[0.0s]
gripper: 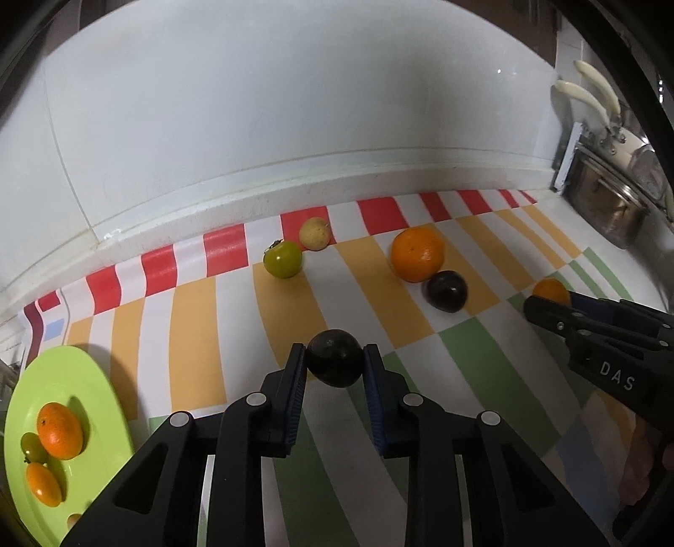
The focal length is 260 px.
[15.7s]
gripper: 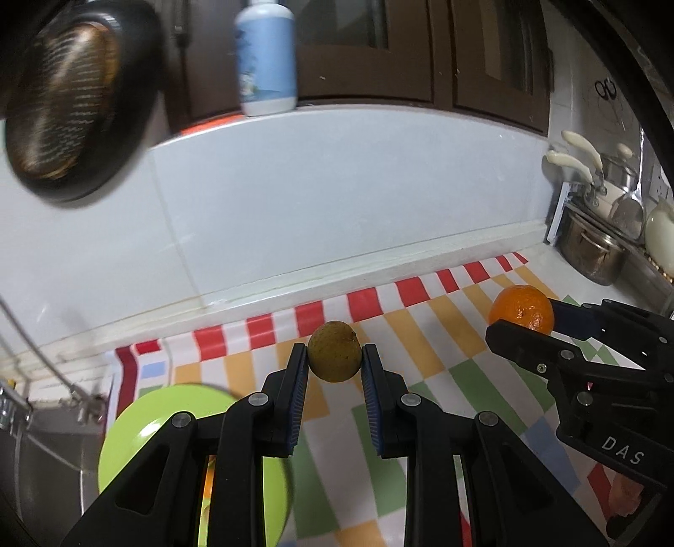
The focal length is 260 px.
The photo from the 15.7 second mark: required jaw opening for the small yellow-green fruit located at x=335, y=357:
2.4 centimetres.
